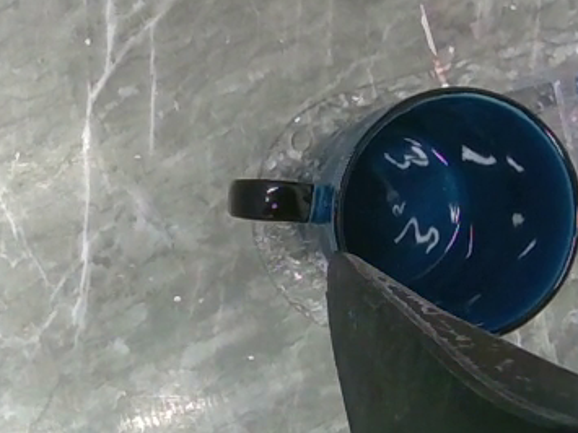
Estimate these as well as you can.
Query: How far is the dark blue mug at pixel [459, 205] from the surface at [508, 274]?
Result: 45 millimeters
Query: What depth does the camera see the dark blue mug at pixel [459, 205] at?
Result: 319 millimeters
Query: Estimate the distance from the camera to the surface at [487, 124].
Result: 274 millimeters
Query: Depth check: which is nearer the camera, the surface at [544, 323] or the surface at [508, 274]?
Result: The surface at [508, 274]
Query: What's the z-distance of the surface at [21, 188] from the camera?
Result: 309 millimeters
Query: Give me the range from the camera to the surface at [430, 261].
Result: 326 millimeters
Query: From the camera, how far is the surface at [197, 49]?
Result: 322 millimeters
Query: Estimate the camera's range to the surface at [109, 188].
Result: 317 millimeters
